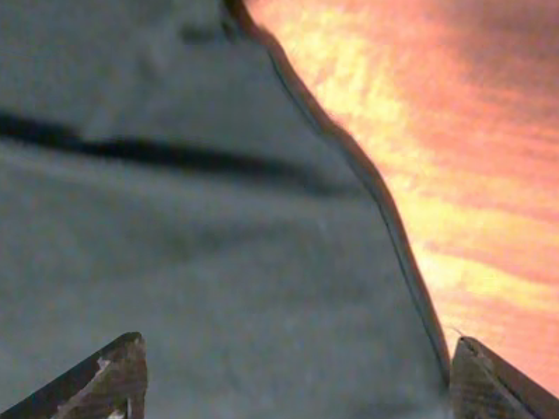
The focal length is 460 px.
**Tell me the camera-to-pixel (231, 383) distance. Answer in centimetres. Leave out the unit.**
25.0

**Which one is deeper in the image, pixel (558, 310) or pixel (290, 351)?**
pixel (290, 351)

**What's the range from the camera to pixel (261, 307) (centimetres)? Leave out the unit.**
24.3

